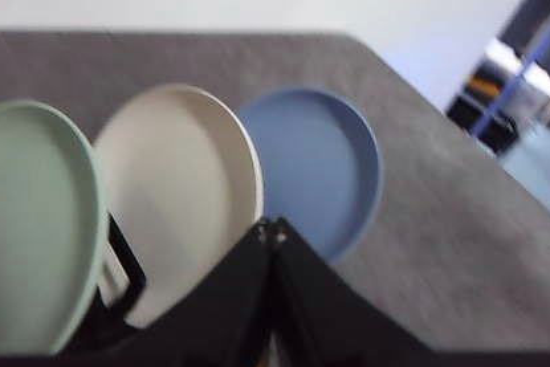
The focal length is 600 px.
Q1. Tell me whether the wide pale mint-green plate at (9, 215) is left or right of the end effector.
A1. left

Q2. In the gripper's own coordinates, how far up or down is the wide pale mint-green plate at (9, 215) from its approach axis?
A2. down by 14.8 cm

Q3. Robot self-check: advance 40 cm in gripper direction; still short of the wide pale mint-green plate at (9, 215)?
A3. no

